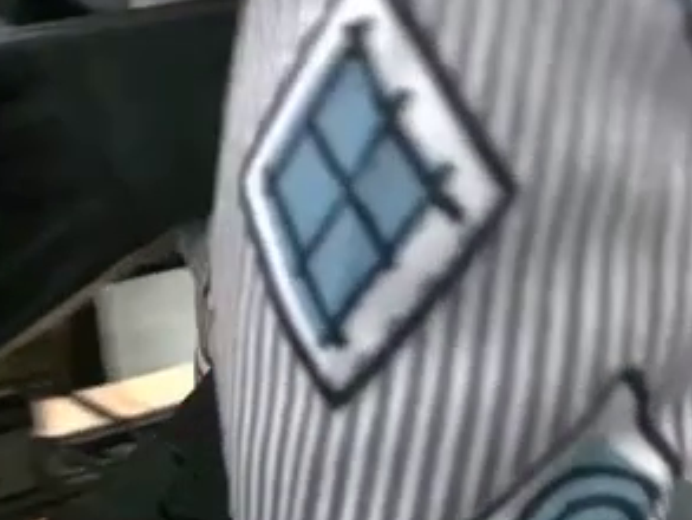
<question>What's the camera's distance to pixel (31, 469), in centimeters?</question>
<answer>51.5 centimeters.</answer>
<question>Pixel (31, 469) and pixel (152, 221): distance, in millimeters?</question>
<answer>About 457 millimeters, straight-line.</answer>
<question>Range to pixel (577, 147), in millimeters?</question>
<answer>Close to 63 millimeters.</answer>
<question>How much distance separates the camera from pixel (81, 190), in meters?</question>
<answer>0.120 meters from the camera.</answer>
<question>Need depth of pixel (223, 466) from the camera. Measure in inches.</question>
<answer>Maybe 2.7 inches.</answer>
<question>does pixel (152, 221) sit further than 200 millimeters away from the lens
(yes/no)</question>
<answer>No.</answer>
